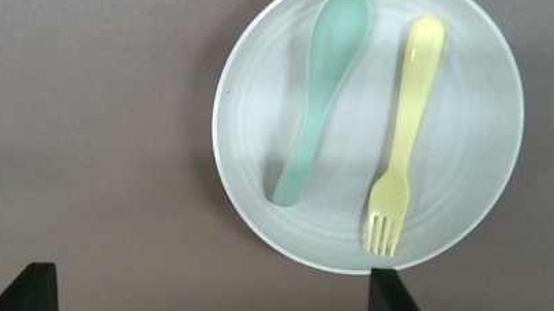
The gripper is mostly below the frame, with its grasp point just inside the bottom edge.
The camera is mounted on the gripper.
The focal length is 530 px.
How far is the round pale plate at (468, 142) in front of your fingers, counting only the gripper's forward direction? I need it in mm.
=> Approximately 199 millimetres.
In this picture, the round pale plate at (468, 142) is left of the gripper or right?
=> Right.
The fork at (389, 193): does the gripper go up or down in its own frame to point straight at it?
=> Down.
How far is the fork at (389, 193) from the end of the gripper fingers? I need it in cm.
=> Approximately 22.3 centimetres.
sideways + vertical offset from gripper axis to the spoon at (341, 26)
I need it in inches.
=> 2.7 inches right and 3.6 inches up.
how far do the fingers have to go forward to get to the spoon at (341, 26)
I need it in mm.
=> Approximately 174 millimetres.
